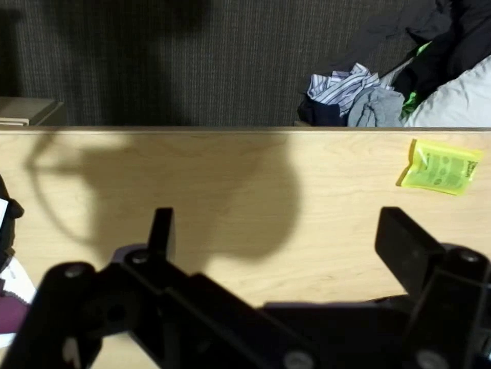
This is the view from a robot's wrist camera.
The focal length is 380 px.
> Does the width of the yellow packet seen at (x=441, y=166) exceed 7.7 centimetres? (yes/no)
No
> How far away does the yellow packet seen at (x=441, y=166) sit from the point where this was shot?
Estimated at 459 millimetres.
